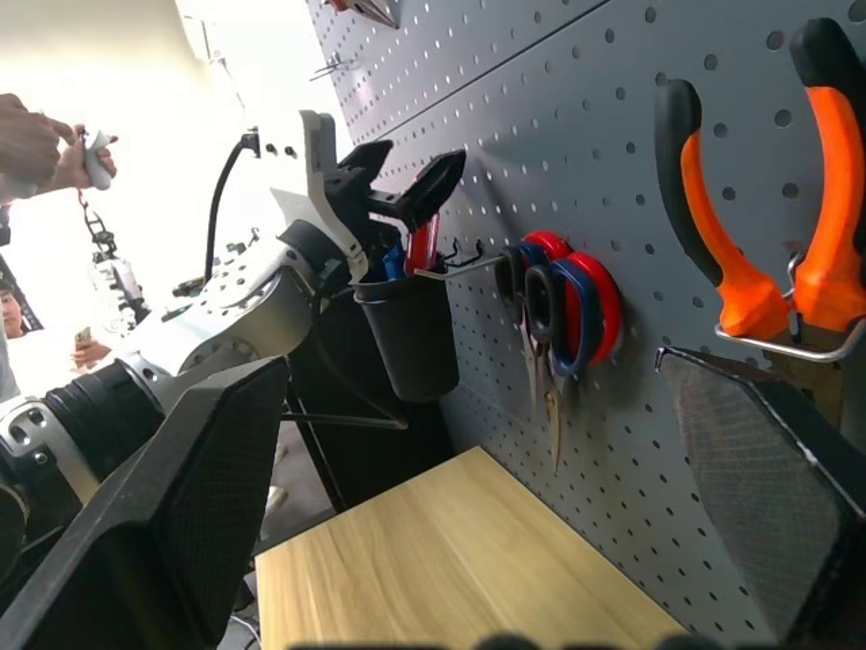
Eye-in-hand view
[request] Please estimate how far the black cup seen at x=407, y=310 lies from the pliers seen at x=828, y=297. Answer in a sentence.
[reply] In the real scene, the black cup seen at x=407, y=310 and the pliers seen at x=828, y=297 are separated by 0.284 m, point to point.
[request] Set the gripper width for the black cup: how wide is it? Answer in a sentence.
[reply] The width across the black cup works out to 0.061 m.
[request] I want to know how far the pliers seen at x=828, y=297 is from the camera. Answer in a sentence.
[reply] The pliers seen at x=828, y=297 appear at a camera distance of 0.163 m.
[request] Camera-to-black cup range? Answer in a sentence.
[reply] Relative to the camera, the black cup sits at a depth of 0.410 m.
